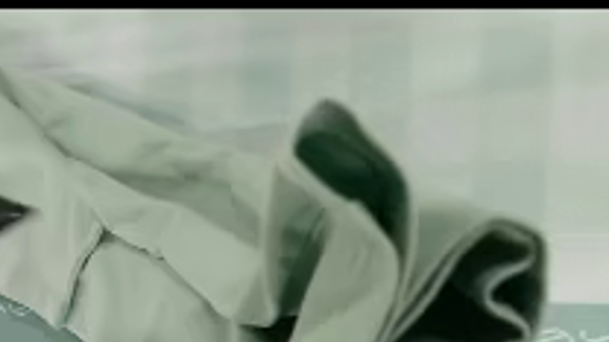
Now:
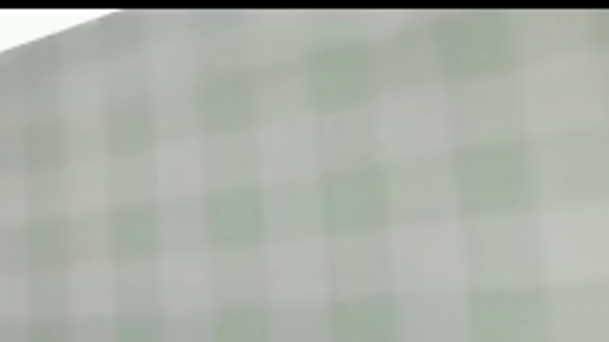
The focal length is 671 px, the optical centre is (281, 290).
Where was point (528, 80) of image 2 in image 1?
out of view
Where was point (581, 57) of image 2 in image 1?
out of view
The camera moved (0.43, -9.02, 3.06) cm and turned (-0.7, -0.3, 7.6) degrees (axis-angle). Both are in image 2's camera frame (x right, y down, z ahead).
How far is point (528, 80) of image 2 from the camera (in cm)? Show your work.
Same point in image 1: out of view, so can't triangulate
Estimated depth ≈ 34.8 cm
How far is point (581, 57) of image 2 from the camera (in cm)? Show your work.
Same point in image 1: out of view, so can't triangulate
Estimated depth ≈ 33.7 cm
